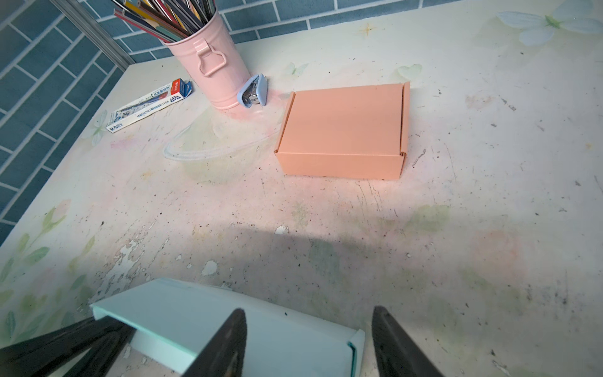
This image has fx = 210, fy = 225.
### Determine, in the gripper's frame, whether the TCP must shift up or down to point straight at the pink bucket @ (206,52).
up

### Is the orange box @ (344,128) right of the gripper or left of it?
right

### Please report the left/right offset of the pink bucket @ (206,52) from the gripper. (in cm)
left 14.6cm

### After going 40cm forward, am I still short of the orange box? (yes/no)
no

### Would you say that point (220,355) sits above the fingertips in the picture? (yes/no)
no

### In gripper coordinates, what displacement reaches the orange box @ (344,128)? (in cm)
right 4.8cm, up 4.1cm, forward 19.8cm

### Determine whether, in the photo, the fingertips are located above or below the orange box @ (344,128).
below

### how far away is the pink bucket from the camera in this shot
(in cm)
31.7cm

